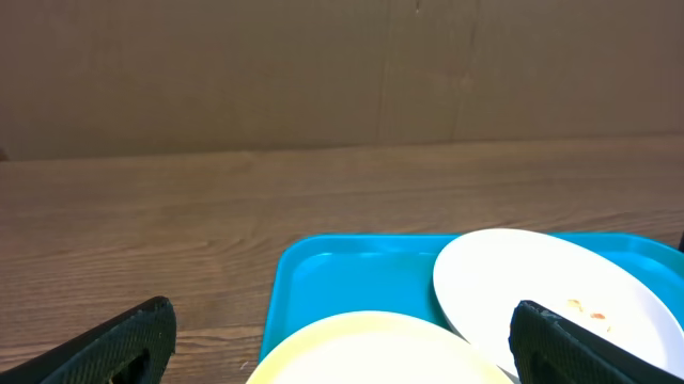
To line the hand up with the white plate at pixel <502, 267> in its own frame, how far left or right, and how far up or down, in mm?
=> 157 millimetres right; 143 millimetres down.
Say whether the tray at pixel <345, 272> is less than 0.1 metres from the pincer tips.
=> No.
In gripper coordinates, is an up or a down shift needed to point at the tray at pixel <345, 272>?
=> Down.
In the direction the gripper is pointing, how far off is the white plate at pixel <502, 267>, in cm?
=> ~20 centimetres.
